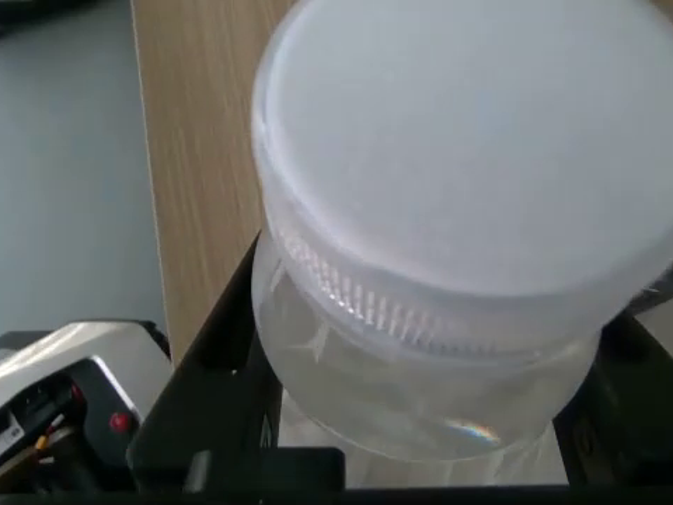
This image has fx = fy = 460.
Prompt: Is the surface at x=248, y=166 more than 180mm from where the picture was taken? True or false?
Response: true

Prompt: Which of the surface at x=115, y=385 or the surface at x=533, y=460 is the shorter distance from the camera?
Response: surface at x=533, y=460

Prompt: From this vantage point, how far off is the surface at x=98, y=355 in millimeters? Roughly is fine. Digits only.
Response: 777

